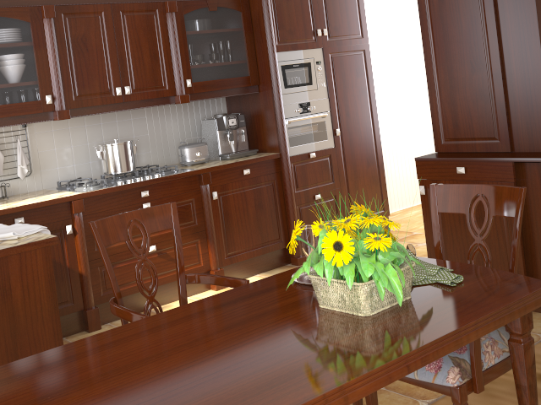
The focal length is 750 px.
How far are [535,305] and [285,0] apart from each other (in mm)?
3938

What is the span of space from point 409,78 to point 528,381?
17.8ft

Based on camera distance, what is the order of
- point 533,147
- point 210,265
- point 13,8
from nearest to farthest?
point 533,147, point 13,8, point 210,265

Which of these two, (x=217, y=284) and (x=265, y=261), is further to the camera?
(x=265, y=261)

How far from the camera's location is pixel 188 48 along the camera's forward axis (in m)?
4.98

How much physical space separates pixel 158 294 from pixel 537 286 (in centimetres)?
331

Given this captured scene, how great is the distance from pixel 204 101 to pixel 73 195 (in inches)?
62.2

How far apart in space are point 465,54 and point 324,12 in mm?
1814

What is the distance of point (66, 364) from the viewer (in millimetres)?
1731

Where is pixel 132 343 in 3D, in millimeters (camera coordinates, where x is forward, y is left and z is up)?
(1808, 323, -327)

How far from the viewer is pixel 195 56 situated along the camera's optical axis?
16.5 ft

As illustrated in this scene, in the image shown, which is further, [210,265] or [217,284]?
[210,265]

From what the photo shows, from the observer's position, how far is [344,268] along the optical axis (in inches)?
69.5

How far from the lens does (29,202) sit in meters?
4.31

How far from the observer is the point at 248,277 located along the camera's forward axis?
5262 millimetres

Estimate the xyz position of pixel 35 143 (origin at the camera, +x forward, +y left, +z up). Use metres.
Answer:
(4.85, 1.52, 0.38)

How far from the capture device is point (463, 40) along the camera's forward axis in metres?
3.97

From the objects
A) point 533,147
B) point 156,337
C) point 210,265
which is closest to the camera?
point 156,337

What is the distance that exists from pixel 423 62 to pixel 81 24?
12.3ft

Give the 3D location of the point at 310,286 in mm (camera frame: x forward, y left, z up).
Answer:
(2089, -110, -227)

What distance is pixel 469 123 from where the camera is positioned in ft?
13.3

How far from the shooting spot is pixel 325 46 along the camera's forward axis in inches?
220

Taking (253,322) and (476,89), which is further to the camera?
(476,89)
